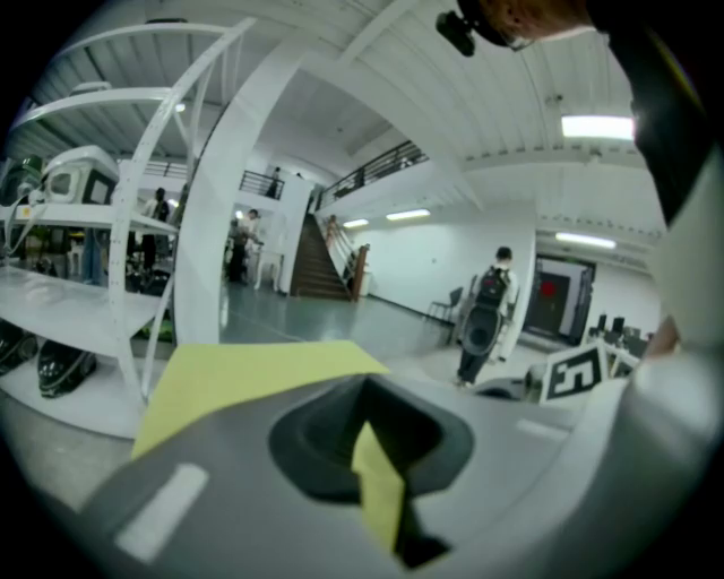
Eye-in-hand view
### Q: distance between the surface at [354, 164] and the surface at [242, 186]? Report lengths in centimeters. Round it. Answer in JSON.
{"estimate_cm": 427}

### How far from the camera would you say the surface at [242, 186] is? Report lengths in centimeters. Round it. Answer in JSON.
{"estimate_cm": 432}

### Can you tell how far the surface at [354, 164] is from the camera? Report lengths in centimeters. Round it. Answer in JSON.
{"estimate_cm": 597}

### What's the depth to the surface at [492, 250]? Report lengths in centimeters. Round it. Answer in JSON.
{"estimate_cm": 261}

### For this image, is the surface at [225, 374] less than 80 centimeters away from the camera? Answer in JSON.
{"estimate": true}

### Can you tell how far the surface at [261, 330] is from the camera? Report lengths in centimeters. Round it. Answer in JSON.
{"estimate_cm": 139}

